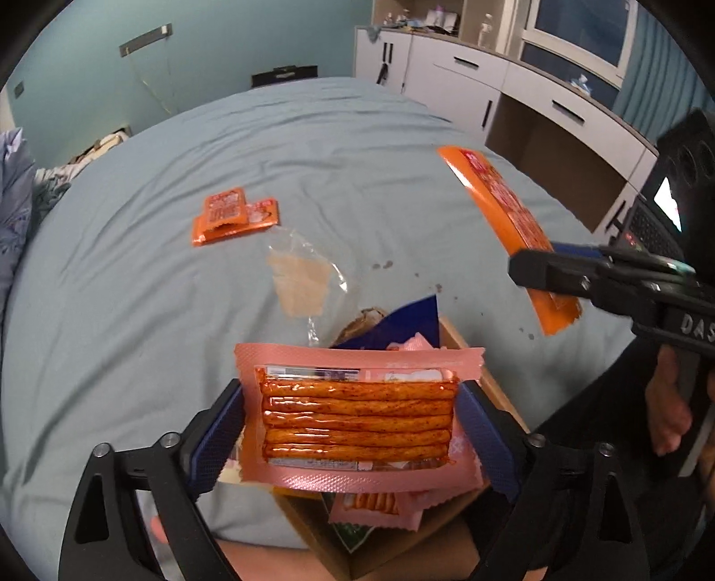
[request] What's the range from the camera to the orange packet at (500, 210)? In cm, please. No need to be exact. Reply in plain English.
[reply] In this image, the depth of the orange packet at (500, 210) is roughly 13 cm.
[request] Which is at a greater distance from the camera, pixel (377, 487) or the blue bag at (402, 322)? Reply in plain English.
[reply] Between the blue bag at (402, 322) and pixel (377, 487), the one that lies farther from the camera is the blue bag at (402, 322).
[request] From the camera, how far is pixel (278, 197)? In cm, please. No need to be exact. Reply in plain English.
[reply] Pixel (278, 197) is at a depth of 37 cm.
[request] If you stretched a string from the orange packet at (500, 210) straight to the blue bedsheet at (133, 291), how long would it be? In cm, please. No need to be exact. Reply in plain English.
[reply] Measured point to point, the orange packet at (500, 210) and the blue bedsheet at (133, 291) are 39 cm apart.
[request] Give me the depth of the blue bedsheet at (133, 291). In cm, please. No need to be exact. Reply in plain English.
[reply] The blue bedsheet at (133, 291) sits 27 cm from the camera.
